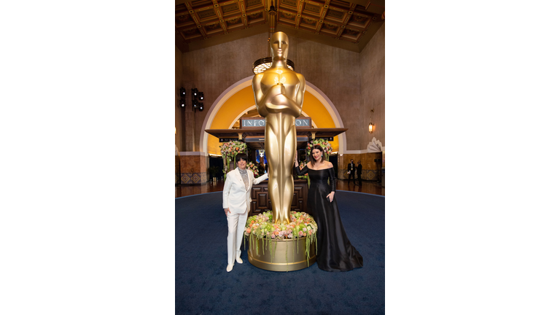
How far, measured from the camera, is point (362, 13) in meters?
9.34

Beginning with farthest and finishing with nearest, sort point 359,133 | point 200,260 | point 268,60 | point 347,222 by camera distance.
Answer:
point 359,133
point 268,60
point 347,222
point 200,260

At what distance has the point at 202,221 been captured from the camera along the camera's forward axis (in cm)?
499

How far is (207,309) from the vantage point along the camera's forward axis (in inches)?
83.8

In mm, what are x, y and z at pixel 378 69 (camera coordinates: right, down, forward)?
(4334, -3854, 9844)

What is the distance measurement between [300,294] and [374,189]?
7.77 m

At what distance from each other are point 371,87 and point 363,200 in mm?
6089

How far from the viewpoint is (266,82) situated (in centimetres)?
271

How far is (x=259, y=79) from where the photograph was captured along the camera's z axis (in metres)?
2.79

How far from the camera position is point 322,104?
1237cm

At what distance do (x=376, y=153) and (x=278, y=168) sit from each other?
8806 millimetres

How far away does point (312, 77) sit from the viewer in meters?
11.6

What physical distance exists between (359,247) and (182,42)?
11398mm

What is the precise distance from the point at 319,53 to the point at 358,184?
6.90m

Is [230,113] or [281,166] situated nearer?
[281,166]

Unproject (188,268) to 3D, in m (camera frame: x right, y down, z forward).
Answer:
(-1.17, 1.42, 2.86)

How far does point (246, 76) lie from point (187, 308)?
10692 millimetres

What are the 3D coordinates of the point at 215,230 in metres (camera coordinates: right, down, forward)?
(-1.26, 1.42, 4.39)

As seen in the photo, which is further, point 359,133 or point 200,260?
point 359,133

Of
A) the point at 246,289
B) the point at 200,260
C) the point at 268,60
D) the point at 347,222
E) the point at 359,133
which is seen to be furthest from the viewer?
the point at 359,133

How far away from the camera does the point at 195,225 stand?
4676mm

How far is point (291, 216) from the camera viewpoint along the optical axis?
303cm
